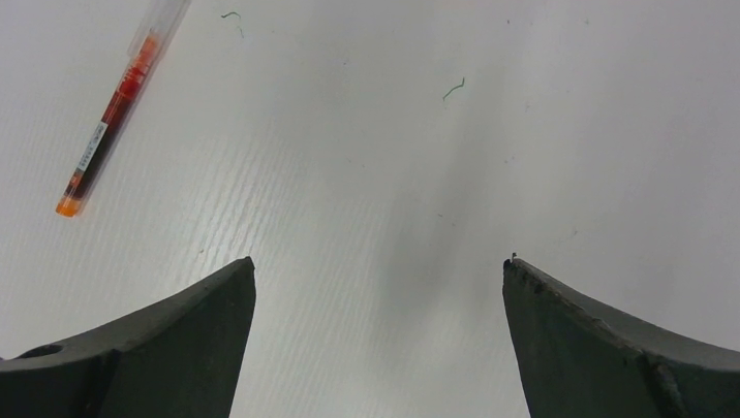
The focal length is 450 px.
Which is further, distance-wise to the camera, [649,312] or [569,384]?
[649,312]

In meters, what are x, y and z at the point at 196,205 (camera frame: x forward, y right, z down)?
(0.258, -0.099, -0.002)

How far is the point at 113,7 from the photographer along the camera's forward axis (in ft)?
0.86

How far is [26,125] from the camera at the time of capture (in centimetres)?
26.4

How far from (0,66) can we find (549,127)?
0.32 metres

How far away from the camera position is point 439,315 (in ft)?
0.82

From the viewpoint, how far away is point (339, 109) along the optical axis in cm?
25.5

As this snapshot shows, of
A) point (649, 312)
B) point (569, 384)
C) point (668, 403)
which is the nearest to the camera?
point (668, 403)

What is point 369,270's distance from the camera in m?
0.25

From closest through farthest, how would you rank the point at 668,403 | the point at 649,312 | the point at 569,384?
the point at 668,403, the point at 569,384, the point at 649,312

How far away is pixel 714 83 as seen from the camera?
24.4 centimetres

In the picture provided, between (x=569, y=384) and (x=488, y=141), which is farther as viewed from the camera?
(x=488, y=141)

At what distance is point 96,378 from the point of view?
68 millimetres

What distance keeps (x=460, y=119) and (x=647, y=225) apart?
0.12m

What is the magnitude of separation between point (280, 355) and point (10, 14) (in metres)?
0.25

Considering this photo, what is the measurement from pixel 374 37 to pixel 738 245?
0.773ft

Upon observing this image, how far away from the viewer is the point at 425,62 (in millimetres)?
253

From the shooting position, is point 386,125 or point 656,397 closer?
point 656,397

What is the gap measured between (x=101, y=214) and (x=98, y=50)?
0.311 feet

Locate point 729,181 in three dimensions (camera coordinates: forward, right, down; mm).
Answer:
(243, 202, -16)

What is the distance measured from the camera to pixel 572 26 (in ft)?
0.81

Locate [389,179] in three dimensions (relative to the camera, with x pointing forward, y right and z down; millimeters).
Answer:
(253, 11, -17)

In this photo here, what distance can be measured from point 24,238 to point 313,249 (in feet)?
0.56
